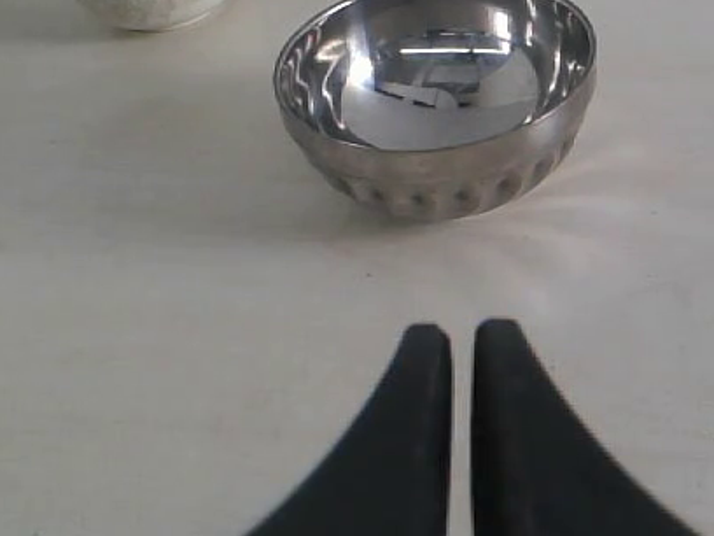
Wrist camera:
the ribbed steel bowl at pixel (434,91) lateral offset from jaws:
left: 0.4 inches
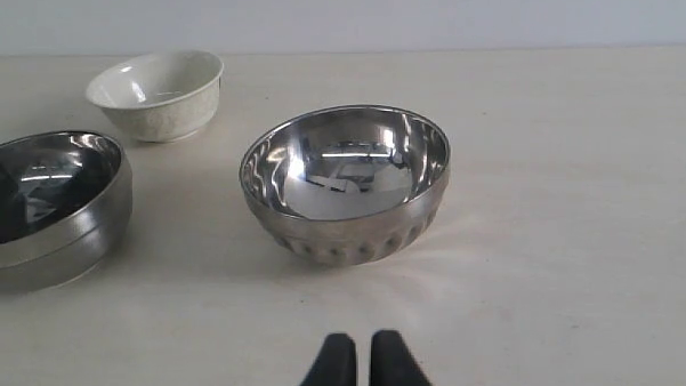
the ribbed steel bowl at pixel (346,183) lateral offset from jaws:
left: 0.3 inches
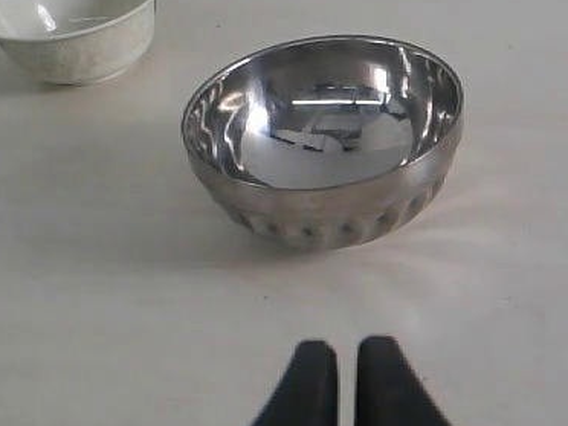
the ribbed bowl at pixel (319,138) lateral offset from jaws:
left: 0.4 inches
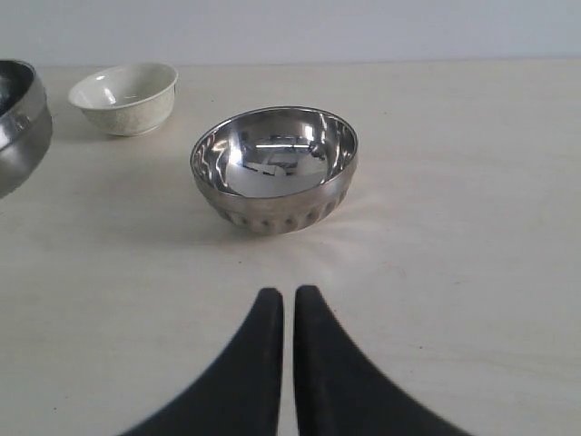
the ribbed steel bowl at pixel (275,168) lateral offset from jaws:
left: 0.3 inches
